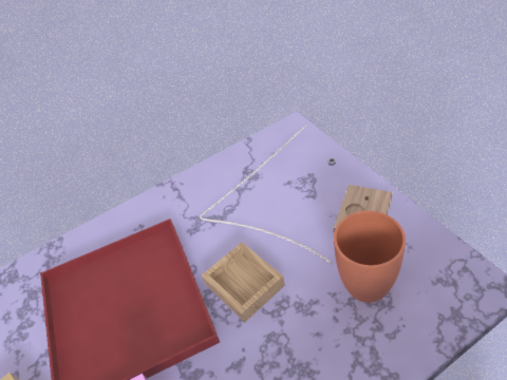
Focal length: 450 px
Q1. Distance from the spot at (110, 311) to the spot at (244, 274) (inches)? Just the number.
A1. 8.1

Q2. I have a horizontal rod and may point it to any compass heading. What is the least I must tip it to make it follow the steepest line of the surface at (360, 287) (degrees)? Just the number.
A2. 84

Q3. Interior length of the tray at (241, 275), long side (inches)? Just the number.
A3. 3.0

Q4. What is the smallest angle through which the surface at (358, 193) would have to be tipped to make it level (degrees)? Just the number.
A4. 1

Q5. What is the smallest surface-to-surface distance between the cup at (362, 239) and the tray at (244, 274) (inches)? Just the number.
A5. 3.2

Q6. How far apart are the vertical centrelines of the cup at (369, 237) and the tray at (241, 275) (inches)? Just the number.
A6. 7.2

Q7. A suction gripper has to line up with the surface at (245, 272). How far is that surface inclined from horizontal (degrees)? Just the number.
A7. 0

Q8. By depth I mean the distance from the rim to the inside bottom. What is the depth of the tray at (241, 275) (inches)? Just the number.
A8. 0.7

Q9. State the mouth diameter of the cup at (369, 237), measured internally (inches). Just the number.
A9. 3.3

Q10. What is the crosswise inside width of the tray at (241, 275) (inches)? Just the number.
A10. 2.5

